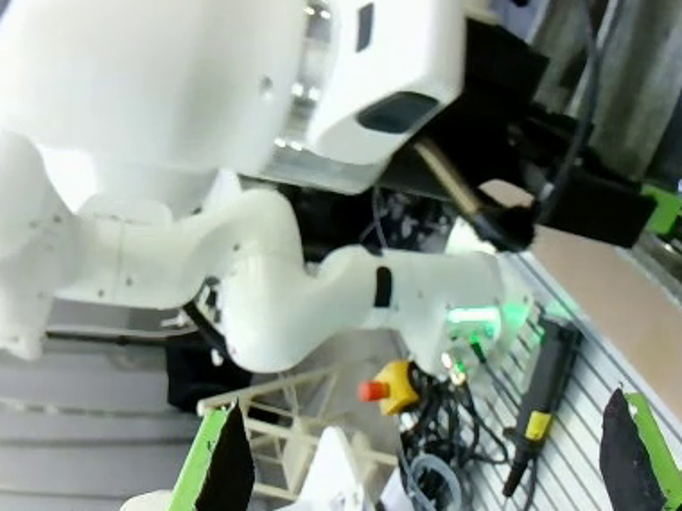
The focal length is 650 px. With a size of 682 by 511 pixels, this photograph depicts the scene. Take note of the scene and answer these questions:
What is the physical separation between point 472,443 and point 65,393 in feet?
12.144

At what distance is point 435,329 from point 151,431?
358.6cm

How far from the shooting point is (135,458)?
387.1cm

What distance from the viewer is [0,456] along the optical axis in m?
3.440

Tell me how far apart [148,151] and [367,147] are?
0.279 ft

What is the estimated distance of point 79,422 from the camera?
3.886 m

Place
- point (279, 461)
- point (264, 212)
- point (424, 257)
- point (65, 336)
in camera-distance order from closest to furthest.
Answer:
point (264, 212), point (424, 257), point (279, 461), point (65, 336)

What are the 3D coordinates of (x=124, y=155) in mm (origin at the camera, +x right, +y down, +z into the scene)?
(-84, -39, 246)

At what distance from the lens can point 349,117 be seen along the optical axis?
0.772 ft

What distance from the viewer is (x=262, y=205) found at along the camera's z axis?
2.803 feet

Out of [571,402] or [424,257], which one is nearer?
[571,402]

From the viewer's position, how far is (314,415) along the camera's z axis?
3002 mm

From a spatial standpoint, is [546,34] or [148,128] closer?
[148,128]

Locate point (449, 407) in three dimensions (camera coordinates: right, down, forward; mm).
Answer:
(166, 236, 991)

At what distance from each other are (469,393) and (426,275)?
0.185 meters

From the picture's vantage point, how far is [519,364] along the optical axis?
86.4 cm

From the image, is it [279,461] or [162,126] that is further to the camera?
[279,461]

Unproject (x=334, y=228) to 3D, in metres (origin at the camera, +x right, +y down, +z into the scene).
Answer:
(-0.030, -0.126, 3.097)

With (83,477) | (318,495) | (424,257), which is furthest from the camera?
(83,477)

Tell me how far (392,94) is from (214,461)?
14.4 centimetres

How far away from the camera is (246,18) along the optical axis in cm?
23.1

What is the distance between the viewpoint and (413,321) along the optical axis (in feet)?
2.986

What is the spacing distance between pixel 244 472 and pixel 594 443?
0.698 meters
